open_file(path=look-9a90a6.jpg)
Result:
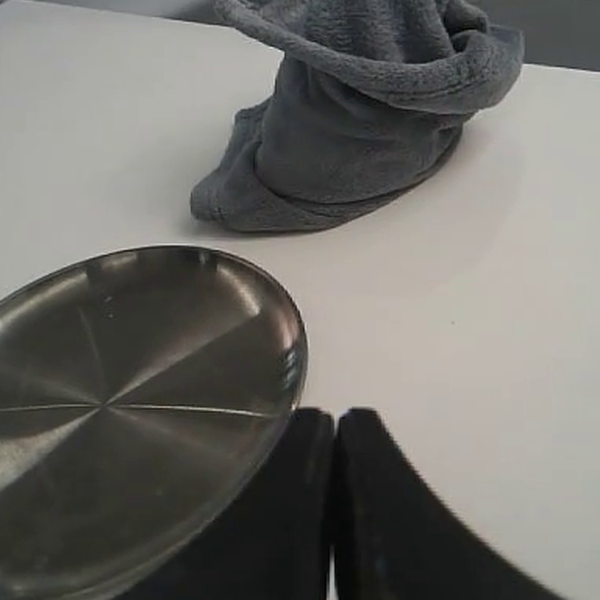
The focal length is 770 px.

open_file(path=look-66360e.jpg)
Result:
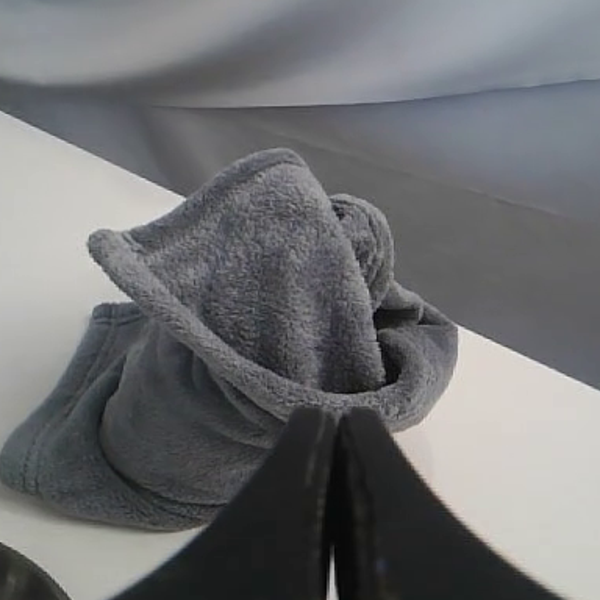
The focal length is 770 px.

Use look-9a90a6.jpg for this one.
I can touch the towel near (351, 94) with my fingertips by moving 0.02 meters to the right, 0.02 meters up and 0.41 meters forward.
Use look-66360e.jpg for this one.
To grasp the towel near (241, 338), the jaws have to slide left.
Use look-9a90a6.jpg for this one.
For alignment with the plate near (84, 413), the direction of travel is left.
